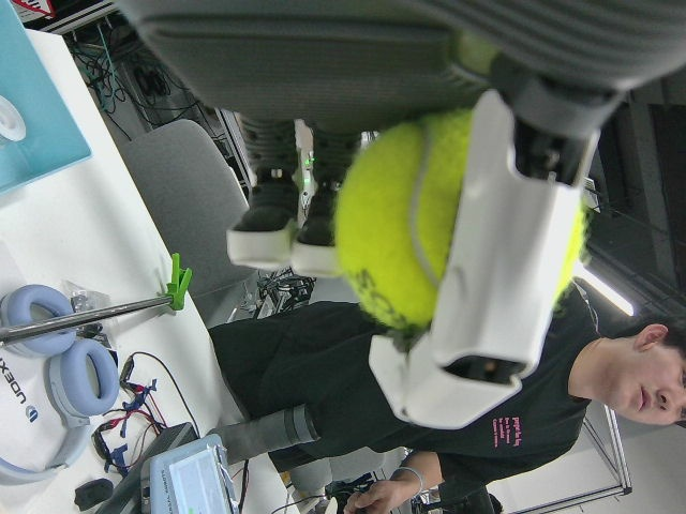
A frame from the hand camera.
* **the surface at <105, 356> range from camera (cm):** 67
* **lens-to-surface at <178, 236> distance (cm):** 138
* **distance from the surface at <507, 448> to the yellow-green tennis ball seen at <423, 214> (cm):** 122
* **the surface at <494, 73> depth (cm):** 8
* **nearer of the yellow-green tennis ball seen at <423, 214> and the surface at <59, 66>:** yellow-green tennis ball seen at <423, 214>
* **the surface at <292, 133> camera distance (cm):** 16
